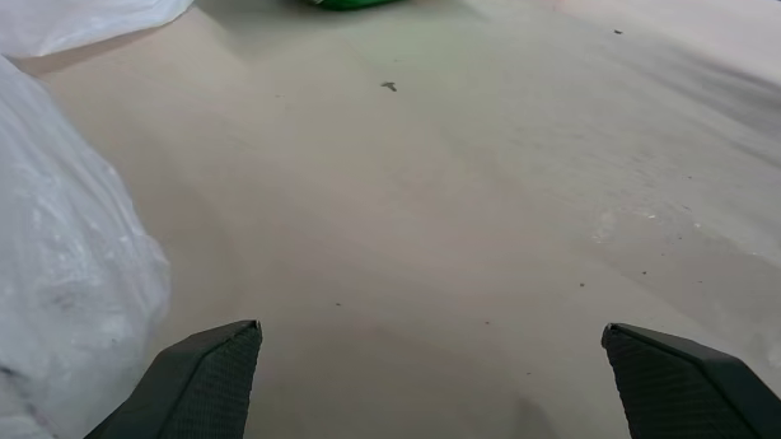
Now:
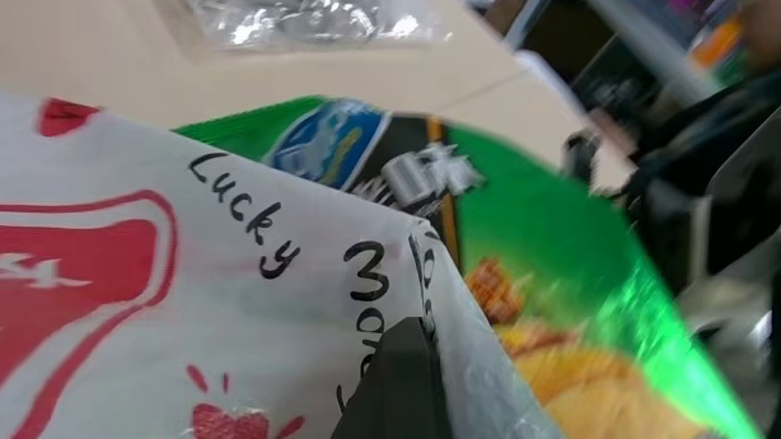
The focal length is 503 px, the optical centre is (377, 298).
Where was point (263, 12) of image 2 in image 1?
out of view
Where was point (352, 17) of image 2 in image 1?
out of view
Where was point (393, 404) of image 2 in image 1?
on the gripper
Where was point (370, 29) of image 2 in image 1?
out of view
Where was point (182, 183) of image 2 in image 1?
out of view
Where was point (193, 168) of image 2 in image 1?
out of view
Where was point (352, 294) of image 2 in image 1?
out of view
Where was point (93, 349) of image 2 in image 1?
out of view
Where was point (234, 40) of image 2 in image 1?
out of view
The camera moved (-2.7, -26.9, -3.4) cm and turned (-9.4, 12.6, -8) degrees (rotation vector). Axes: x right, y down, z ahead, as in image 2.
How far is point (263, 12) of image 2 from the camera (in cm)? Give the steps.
Same point in image 1: out of view, so can't triangulate
Depth by eye ~ 35.6 cm
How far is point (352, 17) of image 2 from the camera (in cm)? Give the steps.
Same point in image 1: out of view, so can't triangulate
Depth by eye ~ 40.6 cm
